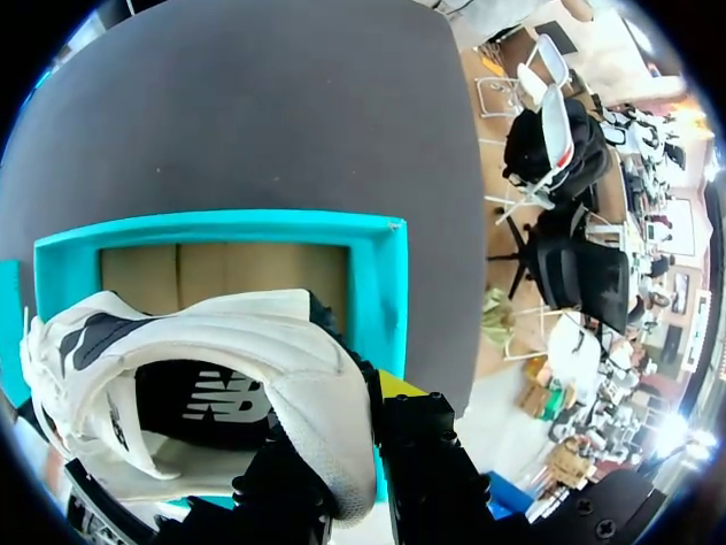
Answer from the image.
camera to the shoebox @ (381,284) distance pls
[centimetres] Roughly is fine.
19
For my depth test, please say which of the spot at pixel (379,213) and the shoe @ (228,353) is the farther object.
spot at pixel (379,213)
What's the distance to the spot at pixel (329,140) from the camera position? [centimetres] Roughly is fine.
28
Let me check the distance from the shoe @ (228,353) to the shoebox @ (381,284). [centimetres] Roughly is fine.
14
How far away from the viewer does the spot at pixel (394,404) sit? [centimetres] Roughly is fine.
8
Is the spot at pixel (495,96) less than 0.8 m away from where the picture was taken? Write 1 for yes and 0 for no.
0
